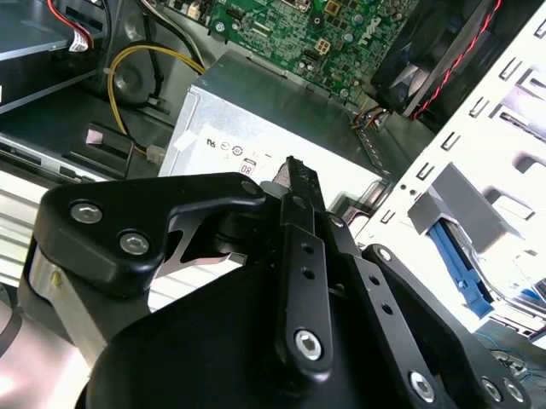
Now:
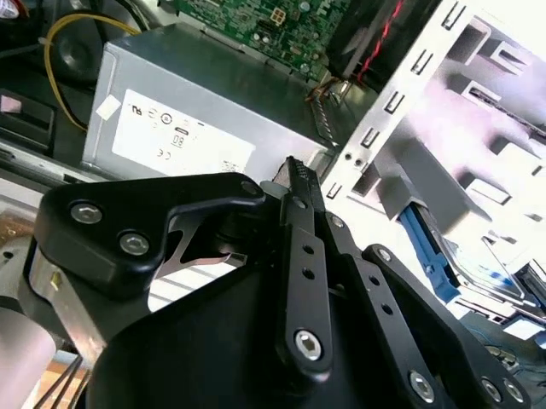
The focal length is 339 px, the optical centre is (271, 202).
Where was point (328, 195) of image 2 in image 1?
[382, 220]
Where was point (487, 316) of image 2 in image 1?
[517, 330]
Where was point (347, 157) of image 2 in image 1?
[402, 187]
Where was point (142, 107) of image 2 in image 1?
[216, 141]
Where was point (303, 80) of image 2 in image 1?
[341, 103]
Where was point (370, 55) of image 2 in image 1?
[429, 98]
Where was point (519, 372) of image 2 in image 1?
[526, 377]
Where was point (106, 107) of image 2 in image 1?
[183, 140]
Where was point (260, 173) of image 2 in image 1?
hidden
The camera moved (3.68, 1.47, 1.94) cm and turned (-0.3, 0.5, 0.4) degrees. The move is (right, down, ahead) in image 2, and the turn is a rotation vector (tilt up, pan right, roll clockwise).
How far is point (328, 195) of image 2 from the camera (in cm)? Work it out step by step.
In image 1: (382, 220)
Lens distortion: small
Corrected for the turn = (382, 220) rotated by (0.3, -0.5, -0.4) degrees = (379, 217)
Disparity in x = 379 - 328 = 51 px
Pixels from centre = 379 - 271 = 108 px
Depth = (focal length * move right - pixels from centre * move ahead) / disparity = (339 * 3.68 - 108 * 1.94) / 51 = (1247.52 - 209.52) / 51 = 1038 / 51 = 20.4 cm
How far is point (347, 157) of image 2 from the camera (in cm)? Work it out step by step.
In image 1: (402, 187)
Lens distortion: small
Corrected for the turn = (402, 187) rotated by (0.3, -0.5, -0.4) degrees = (399, 184)
Disparity in x = 399 - 347 = 52 px
Pixels from centre = 399 - 271 = 128 px
Depth = (focal length * move right - pixels from centre * move ahead) / disparity = (339 * 3.68 - 128 * 1.94) / 52 = (1247.52 - 248.32) / 52 = 999.2 / 52 = 19.2 cm
